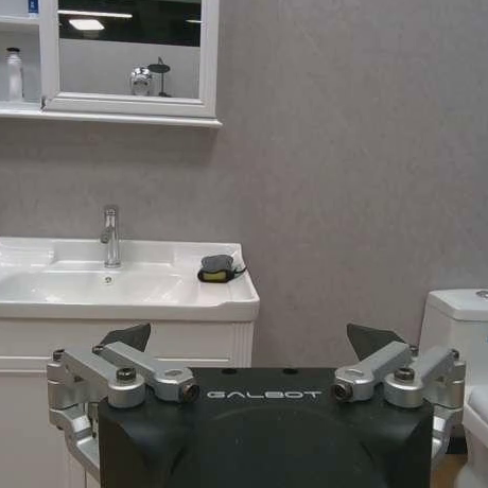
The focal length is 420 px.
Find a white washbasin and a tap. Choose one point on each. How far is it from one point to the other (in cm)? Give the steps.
White washbasin: at (30, 278), depth ≈ 120.3 cm
Tap: at (110, 232), depth ≈ 124.7 cm
Difference in the image plane ≈ 26.1 cm
Depth difference = 124.7 − 120.3 = 4.4 cm
Straight-line distance = √(difference in the image plane² + depth difference²) = √(26.1² + 4.4²) = 26.5 cm
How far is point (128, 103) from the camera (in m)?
1.160
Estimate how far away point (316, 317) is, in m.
1.461
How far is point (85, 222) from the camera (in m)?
1.329
